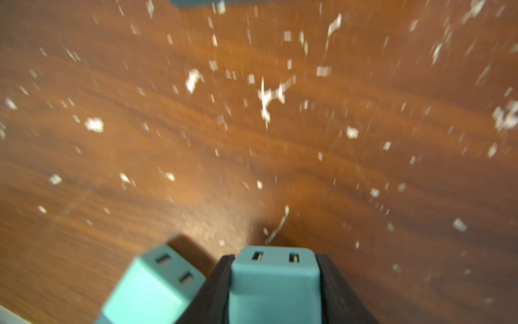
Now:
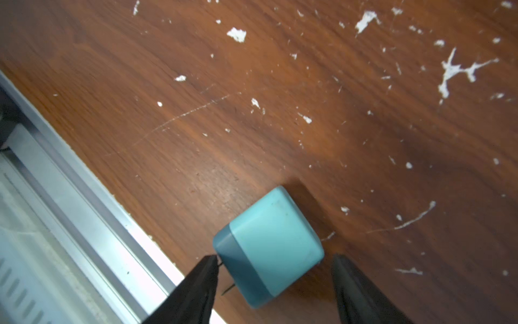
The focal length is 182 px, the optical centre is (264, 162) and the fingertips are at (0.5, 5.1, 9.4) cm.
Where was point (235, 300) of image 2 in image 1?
out of view
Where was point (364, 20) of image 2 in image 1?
[191, 81]
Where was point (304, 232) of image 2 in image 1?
[164, 288]
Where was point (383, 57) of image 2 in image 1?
[214, 105]
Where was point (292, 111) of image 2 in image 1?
[157, 175]
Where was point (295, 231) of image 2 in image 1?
[156, 290]
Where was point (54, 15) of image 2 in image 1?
out of view
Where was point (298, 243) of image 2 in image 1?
[161, 301]
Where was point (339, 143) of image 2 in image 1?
[201, 187]
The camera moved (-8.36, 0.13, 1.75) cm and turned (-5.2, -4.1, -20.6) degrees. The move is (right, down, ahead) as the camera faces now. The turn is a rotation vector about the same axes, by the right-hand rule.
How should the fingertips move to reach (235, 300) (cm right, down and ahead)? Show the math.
Same point in image 1: out of view, so can't triangulate
Estimated depth ≈ 11.9 cm
Right of the camera ≈ -1.9 cm
Down from the camera ≈ 8.4 cm
Offset = (right, down, depth) - fingertips = (-1.9, 8.4, 11.9) - (0.5, 5.1, 9.4) = (-2.4, 3.3, 2.5) cm
Between the fingers? no
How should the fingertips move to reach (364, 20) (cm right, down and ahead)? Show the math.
Same point in image 1: (191, 81)
Lens distortion: small
With the camera's turn undone = (191, 81) rotated by (5.2, 4.1, 20.6) degrees = (239, 43)
Parallax in x = 239 - 364 = -125 px
Pixels from centre = 239 - 264 = -25 px
Depth = (focal length × move right - pixels from centre × move ahead) / parallax = (182 × (-8.36) - (-25) × 1.75) / (-125) = (-1521.52 - (-43.75)) / (-125) = -1477.77 / (-125) = 11.8 cm
Right of the camera ≈ 6.5 cm
Down from the camera ≈ -8.7 cm
Offset = (right, down, depth) - fingertips = (6.5, -8.7, 11.8) - (0.5, 5.1, 9.4) = (6.0, -13.8, 2.4) cm
Between the fingers? no
